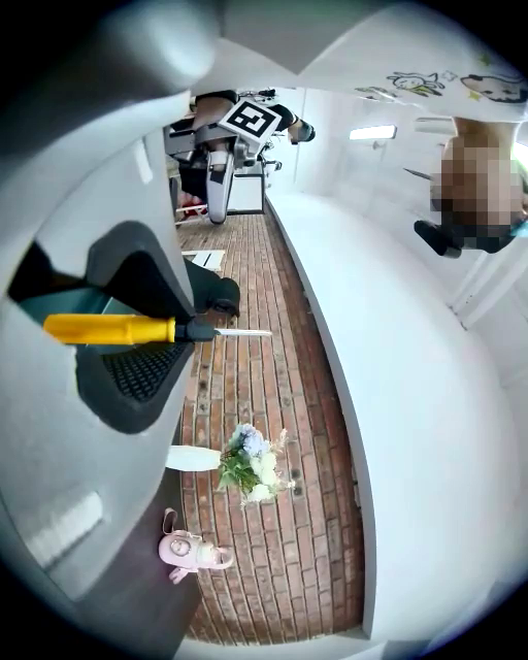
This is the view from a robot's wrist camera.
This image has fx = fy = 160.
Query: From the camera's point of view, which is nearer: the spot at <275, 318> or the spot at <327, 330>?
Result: the spot at <327, 330>
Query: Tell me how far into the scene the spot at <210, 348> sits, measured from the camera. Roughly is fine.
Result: 74 cm
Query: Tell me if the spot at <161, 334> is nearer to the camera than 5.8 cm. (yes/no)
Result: no
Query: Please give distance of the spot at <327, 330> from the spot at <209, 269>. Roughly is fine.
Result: 90 cm
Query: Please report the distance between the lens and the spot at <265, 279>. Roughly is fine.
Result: 107 cm
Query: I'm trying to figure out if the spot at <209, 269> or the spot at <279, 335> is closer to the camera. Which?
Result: the spot at <279, 335>
